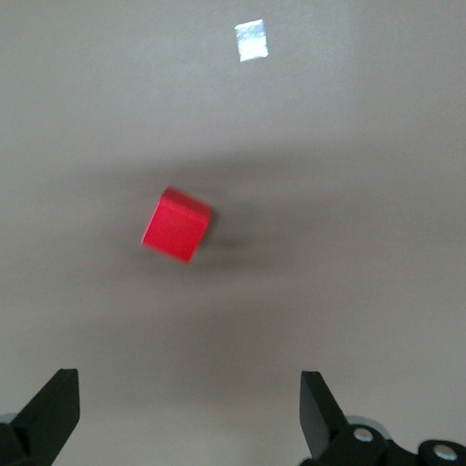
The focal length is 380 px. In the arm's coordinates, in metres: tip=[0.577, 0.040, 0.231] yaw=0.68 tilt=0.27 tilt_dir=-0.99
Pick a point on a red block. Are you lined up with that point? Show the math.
Red block: pixel (180, 218)
Where the gripper would land: (210, 216)
Gap right in the image: about -0.026 m
Gap up in the image: about 0.013 m
Image right, in the arm's axes = (cos(yaw), sin(yaw)) = (cos(0.68), sin(0.68)) = (0.778, 0.629)
Image up, in the arm's axes = (-sin(yaw), cos(yaw)) = (-0.629, 0.778)
Move = gap right * image right + gap up * image up = -0.026 * (0.778, 0.629) + 0.013 * (-0.629, 0.778) = (-0.028, -0.006) m
Goal = tip + move = (0.577, 0.040) + (-0.028, -0.006) = (0.549, 0.034) m
Distance to move = sqrt((-0.028)^2 + (-0.006)^2) = 0.029 m
Lined up (within 0.02 m)? 0.029 >= 0.02, so no
